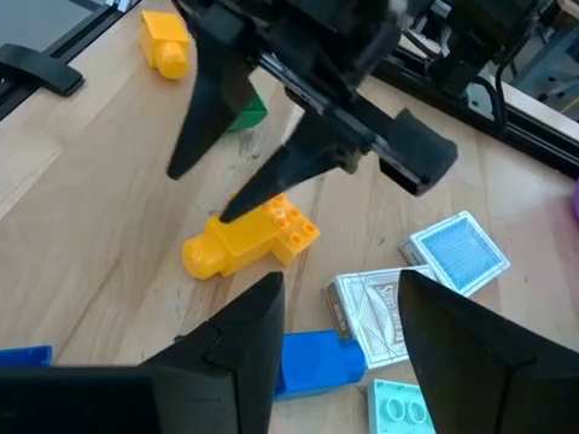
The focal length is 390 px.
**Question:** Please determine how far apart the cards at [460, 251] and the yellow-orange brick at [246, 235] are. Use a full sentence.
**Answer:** The distance separating the cards at [460, 251] and the yellow-orange brick at [246, 235] is roughly 7.6 inches.

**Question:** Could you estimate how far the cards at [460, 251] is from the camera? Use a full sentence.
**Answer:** The camera is separated from the cards at [460, 251] by 13.0 inches.

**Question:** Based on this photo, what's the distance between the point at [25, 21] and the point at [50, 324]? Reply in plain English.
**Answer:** Straight-line distance, the point at [25, 21] to the point at [50, 324]: 10.4 inches.

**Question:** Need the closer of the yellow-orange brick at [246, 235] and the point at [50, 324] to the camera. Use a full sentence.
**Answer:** Looking at the yellow-orange brick at [246, 235] and the point at [50, 324], what sits nearer the lens is the point at [50, 324].

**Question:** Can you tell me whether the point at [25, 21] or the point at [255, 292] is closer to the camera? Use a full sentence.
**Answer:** For the point at [25, 21] versus the point at [255, 292], closer to the camera is the point at [255, 292].

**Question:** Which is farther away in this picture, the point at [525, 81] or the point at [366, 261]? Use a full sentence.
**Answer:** Of the point at [525, 81] and the point at [366, 261], the one farther from the camera is the point at [525, 81].

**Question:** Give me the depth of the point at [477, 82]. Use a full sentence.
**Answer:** The distance from the camera to the point at [477, 82] is 20.3 inches.

